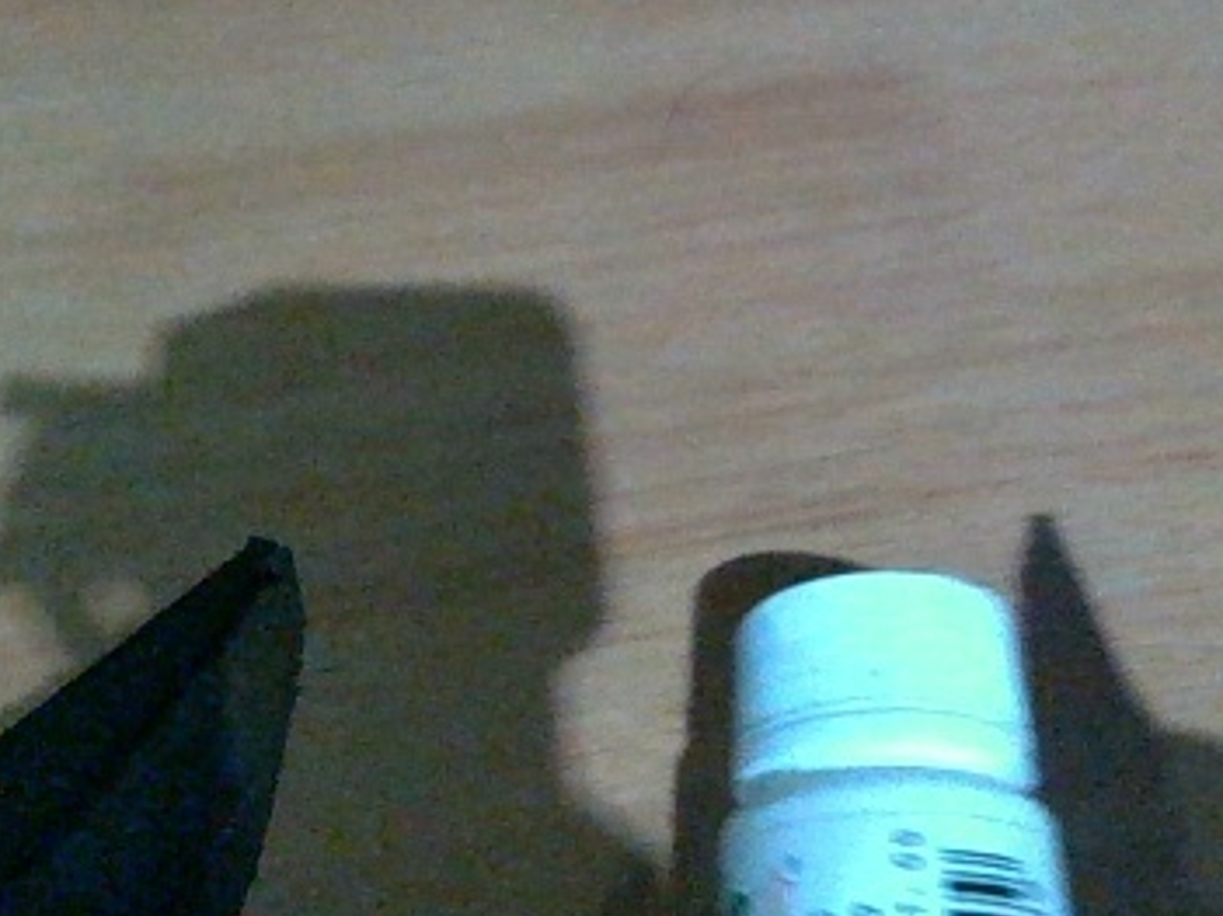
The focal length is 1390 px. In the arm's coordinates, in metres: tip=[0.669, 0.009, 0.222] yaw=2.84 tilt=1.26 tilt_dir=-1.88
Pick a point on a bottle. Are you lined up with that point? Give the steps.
Bottle: pixel (890, 841)
Going straight down, the gripper lands at: (831, 709)
Offset right in the image ≈ 0.004 m
Offset up in the image ≈ -0.010 m
Image right, in the arm's axes = (cos(yaw), sin(yaw)) = (cos(2.84), sin(2.84)) = (-0.955, 0.297)
Image up, in the arm's axes = (-sin(yaw), cos(yaw)) = (-0.297, -0.955)
Move = offset right × image right + offset up × image up = 0.004 × (-0.955, 0.297) + (-0.010) × (-0.297, -0.955) = (-0.001, 0.011) m
Target = tip + move = (0.669, 0.009) + (-0.001, 0.011) = (0.668, 0.020) m
Distance to move = √((-0.001)² + 0.011²) = 0.011 m
Lined up (within 0.02 m)? 0.011 < 0.02, so yes
